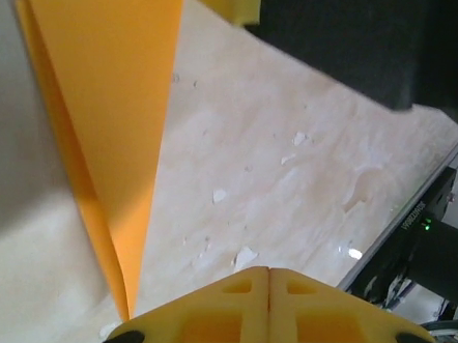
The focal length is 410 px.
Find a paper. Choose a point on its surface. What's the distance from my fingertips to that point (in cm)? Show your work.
Where the fingertips would meet: pixel (269, 289), depth ≈ 9.4 cm
Paper: pixel (101, 15), depth ≈ 9.2 cm
Forward = object depth − fingertip depth = 9.2 − 9.4 = -0.2 cm
Right of the fingertips ≈ -3.8 cm
Down from the fingertips ≈ -6.3 cm
Distance = √(forward² + right² + down²) = √((-0.2)² + (-3.8)² + (-6.3)²) = 7.4 cm
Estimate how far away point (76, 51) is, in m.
0.090
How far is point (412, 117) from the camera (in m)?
0.287
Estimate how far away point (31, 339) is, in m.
0.107
